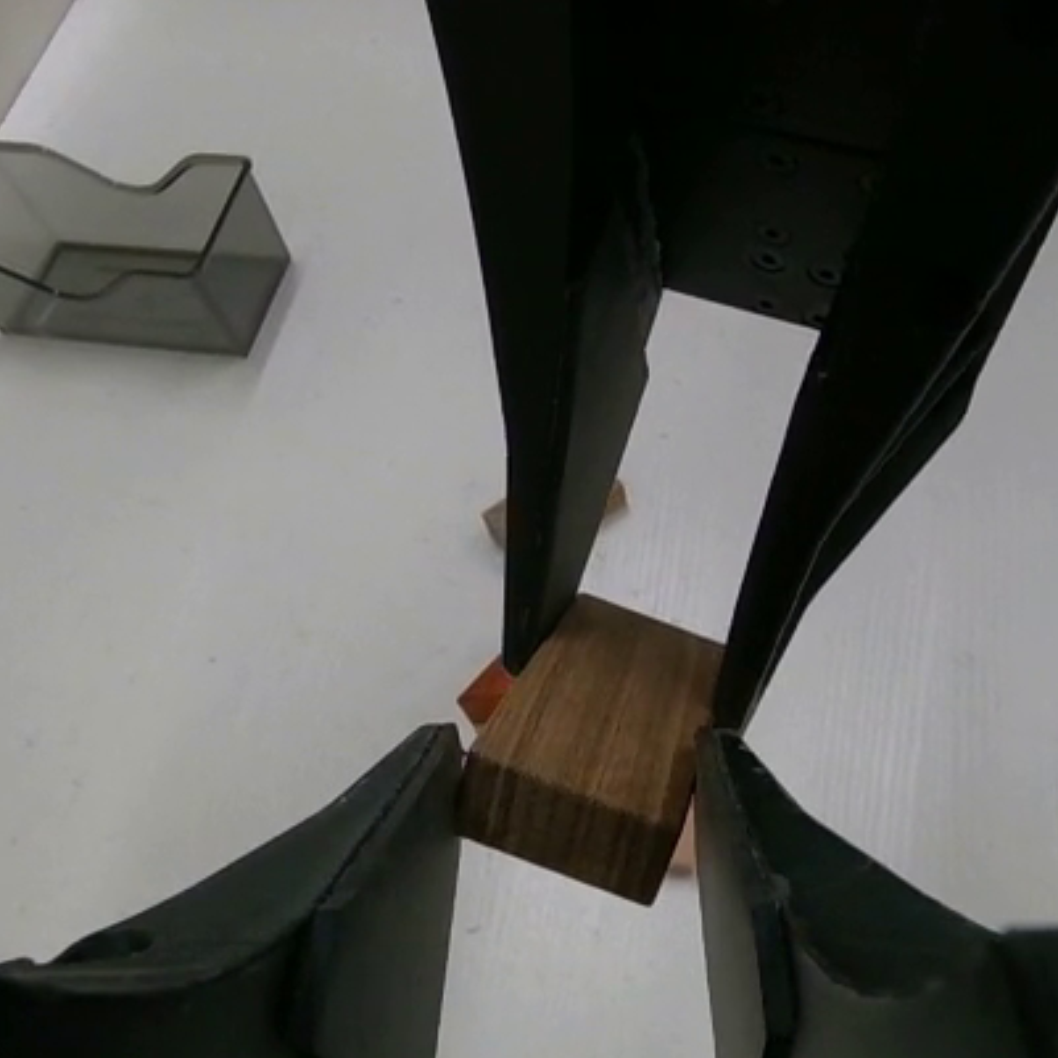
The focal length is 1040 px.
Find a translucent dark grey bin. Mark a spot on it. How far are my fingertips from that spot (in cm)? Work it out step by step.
Where the fingertips would meet: pixel (573, 752), depth: about 14.9 cm
Translucent dark grey bin: pixel (64, 254), depth: about 58.4 cm
Forward = object depth - fingertip depth = 58.4 - 14.9 = 43.5 cm
Right of the fingertips: about -30.8 cm
Down from the fingertips: about -23.6 cm
Total distance = sqrt(forward^2 + right^2 + down^2) = sqrt(43.5^2 + (-30.8)^2 + (-23.6)^2) = 58.3 cm
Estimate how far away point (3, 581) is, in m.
0.495
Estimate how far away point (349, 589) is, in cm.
47.2
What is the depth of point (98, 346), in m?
0.555
